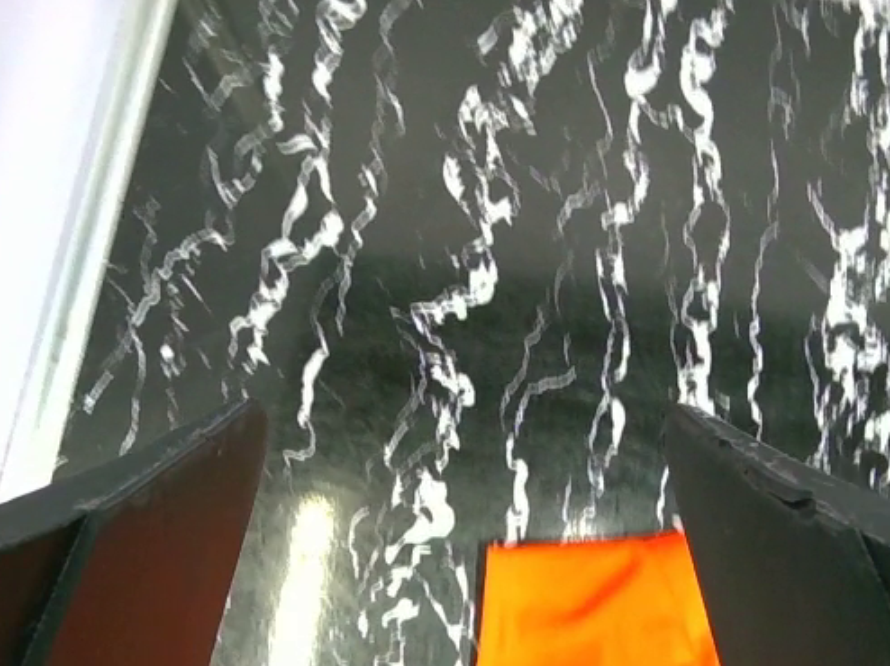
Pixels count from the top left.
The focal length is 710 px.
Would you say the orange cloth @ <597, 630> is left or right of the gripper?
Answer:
right
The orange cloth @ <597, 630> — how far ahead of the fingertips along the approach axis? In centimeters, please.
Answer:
5.0 cm
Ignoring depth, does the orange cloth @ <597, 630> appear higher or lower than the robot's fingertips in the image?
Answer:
lower
